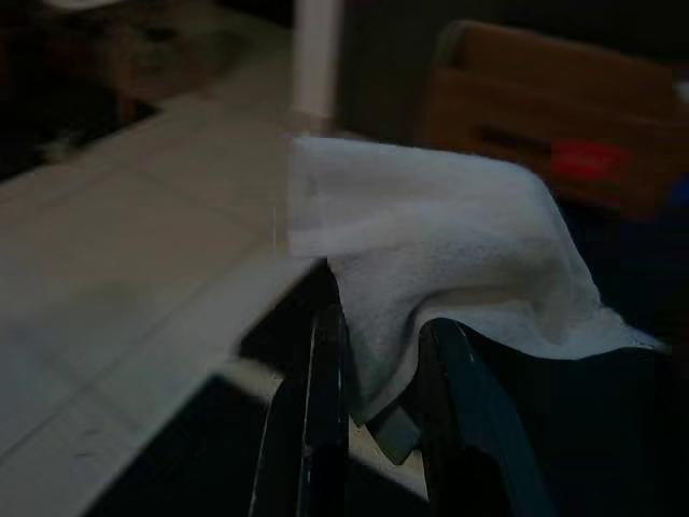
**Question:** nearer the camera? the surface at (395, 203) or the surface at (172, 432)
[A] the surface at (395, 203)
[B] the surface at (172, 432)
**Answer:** A

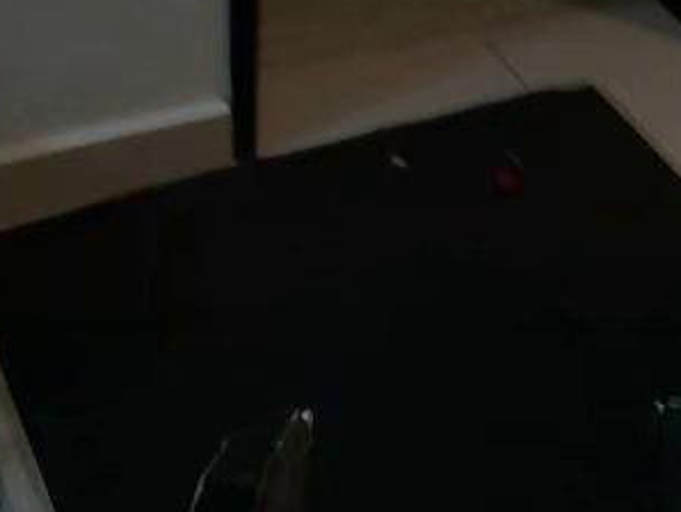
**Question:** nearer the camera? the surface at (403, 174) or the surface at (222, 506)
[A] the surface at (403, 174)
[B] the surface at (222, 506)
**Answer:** B

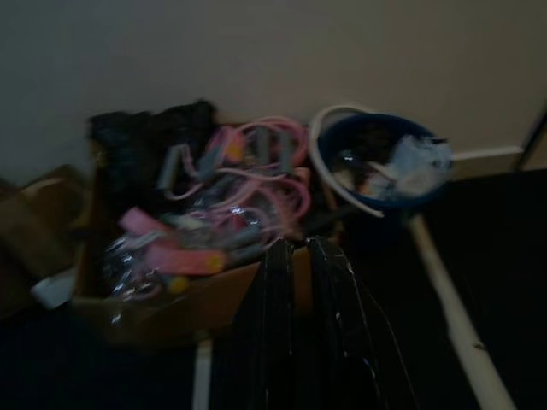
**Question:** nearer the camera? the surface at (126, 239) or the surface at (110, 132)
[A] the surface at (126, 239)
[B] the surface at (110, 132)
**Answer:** A

